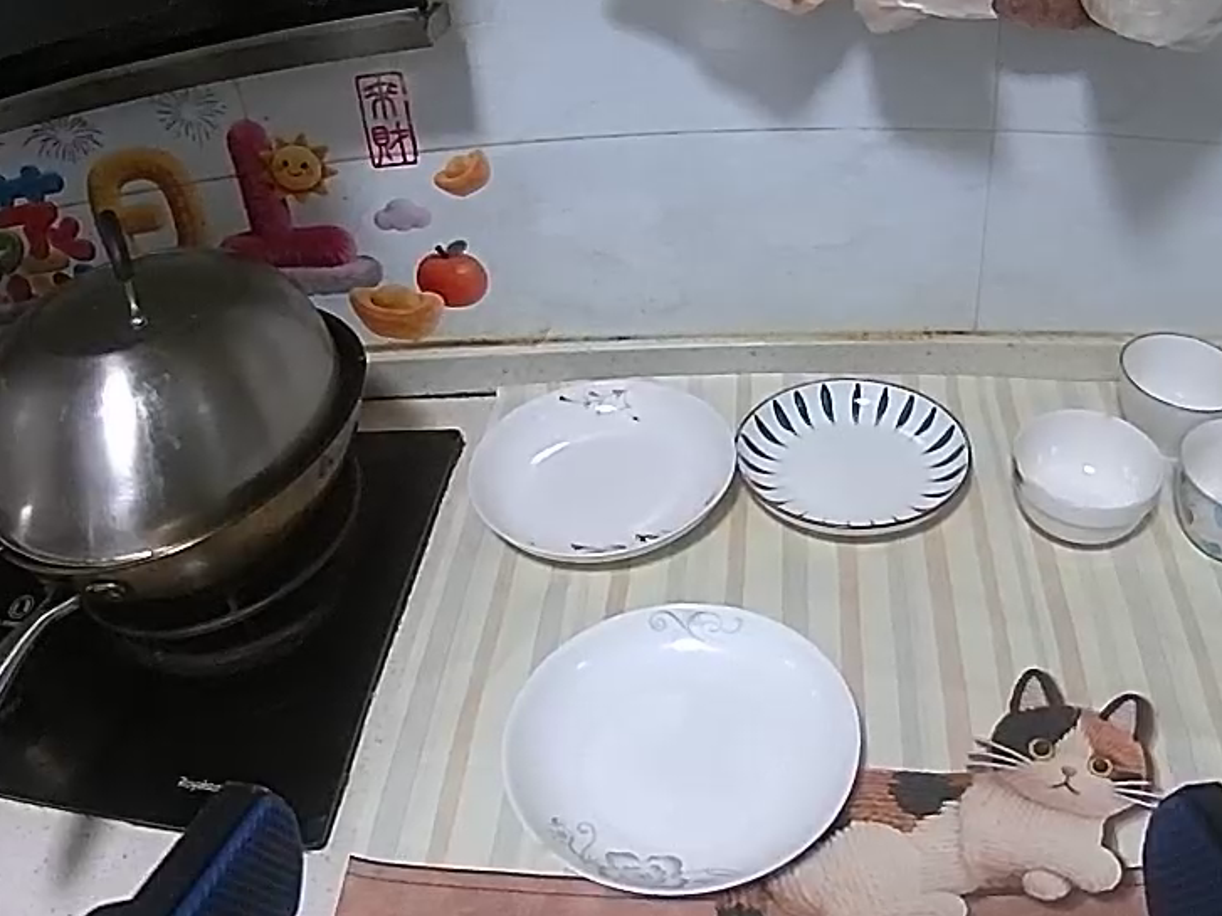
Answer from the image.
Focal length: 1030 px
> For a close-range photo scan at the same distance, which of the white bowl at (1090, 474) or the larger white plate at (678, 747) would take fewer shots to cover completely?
the white bowl
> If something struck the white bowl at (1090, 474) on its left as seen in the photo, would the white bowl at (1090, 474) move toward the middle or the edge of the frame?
the edge
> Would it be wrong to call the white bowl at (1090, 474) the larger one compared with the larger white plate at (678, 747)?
yes
